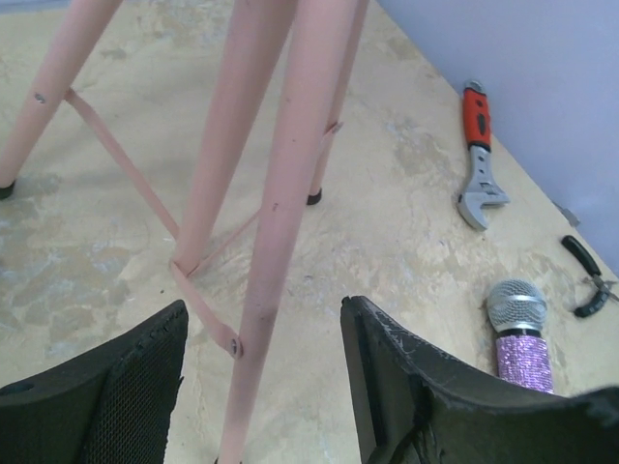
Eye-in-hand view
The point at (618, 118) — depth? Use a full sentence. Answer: The point at (618, 118) sits 0.491 m from the camera.
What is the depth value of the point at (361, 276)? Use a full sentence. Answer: The point at (361, 276) appears at a camera distance of 0.383 m.
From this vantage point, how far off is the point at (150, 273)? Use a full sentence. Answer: Measured from the camera, the point at (150, 273) is 0.313 m away.
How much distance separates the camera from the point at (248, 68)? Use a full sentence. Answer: From the lens, the point at (248, 68) is about 0.151 m away.
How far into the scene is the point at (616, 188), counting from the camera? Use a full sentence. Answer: The distance from the camera to the point at (616, 188) is 0.520 m.
